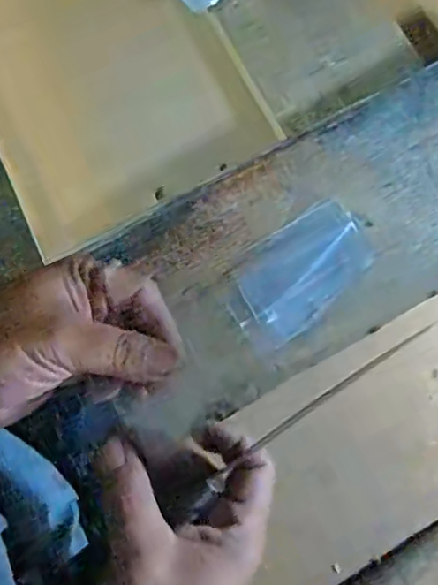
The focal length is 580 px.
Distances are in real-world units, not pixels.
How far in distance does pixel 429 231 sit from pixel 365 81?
154mm

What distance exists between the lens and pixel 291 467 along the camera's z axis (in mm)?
520

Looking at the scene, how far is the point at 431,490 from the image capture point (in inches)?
20.17

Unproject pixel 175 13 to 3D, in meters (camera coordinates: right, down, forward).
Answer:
(-0.042, -0.268, 0.530)

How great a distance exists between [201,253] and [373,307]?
0.488 feet

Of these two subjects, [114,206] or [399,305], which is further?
[114,206]

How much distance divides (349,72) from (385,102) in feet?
0.180

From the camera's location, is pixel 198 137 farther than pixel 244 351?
Yes

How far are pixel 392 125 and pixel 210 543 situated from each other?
364 mm

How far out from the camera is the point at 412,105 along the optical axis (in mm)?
496

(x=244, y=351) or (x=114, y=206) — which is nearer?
(x=244, y=351)

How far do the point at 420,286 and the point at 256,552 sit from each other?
10.47 inches

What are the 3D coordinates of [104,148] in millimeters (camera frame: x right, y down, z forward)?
(-108, -137, 538)

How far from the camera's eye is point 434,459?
51.8cm

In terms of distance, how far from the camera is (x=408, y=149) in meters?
0.494

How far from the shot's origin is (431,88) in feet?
1.630

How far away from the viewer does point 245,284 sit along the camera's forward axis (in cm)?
48.3

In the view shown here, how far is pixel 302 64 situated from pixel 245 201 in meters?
0.154

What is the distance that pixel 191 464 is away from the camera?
0.317 meters

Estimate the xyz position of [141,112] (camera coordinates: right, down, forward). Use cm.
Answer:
(-7.3, -17.1, 53.7)

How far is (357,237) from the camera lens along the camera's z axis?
487 millimetres
